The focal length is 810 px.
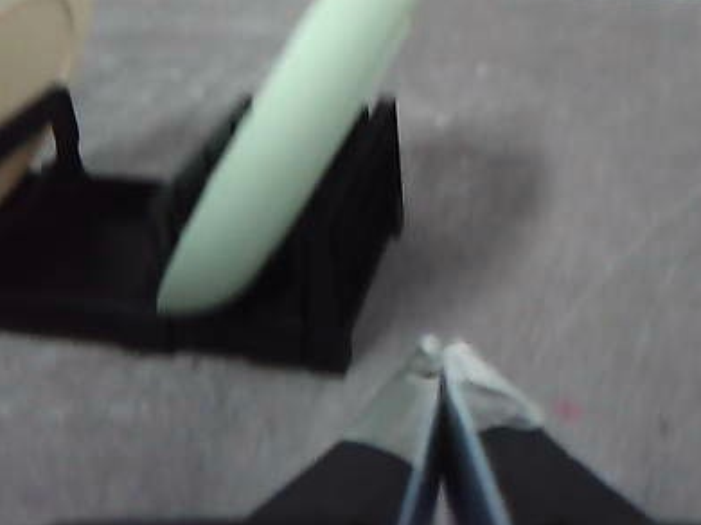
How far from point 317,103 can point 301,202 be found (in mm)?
40

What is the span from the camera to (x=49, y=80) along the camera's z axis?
1.381 ft

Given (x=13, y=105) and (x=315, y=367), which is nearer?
(x=315, y=367)

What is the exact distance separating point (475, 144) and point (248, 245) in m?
0.25

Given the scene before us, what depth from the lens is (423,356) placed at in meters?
0.12

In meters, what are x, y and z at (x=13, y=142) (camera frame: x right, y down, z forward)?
(-0.158, -0.057, 0.402)

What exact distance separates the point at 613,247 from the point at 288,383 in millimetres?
177

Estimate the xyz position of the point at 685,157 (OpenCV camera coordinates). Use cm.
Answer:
(19.9, -6.2, 46.2)

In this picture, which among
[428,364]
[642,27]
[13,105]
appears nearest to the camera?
[428,364]

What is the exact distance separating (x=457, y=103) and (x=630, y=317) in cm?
23.4

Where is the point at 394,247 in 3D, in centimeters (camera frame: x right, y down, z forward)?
(2.3, -0.8, 41.9)

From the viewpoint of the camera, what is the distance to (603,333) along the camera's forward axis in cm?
35.2

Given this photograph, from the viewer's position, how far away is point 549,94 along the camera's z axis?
54.4 centimetres

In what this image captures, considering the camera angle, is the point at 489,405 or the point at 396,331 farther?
the point at 396,331

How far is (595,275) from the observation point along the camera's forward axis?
15.15 inches

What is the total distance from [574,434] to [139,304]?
0.19m

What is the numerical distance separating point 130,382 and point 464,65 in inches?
13.80

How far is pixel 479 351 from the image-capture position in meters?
0.35

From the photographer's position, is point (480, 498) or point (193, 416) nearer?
point (480, 498)

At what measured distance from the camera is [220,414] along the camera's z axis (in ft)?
1.11

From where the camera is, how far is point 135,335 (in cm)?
36.9

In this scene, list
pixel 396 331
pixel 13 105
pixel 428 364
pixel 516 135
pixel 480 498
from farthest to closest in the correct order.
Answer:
1. pixel 516 135
2. pixel 13 105
3. pixel 396 331
4. pixel 428 364
5. pixel 480 498

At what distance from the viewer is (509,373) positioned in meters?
0.34
